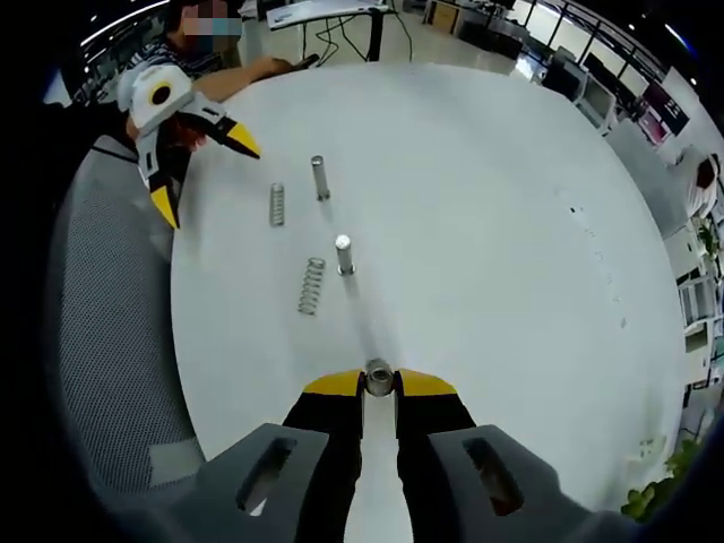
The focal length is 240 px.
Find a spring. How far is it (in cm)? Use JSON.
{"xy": [315, 265], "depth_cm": 22.8}
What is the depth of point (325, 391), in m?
0.084
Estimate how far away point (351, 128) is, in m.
0.307
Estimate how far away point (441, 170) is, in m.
0.285
